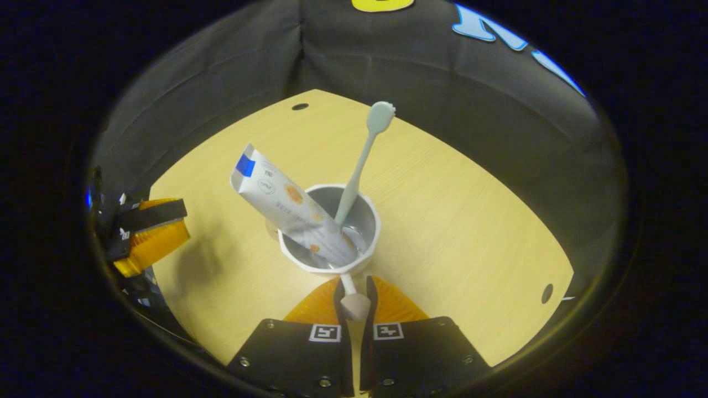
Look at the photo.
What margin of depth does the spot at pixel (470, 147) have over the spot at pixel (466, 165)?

6.6 centimetres

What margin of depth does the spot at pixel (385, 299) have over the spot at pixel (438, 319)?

3.4 centimetres

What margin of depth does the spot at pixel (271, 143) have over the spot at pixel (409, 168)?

6.4 centimetres

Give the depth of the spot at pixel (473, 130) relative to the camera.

32.4 centimetres

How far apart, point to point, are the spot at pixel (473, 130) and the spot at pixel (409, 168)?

24.9 centimetres

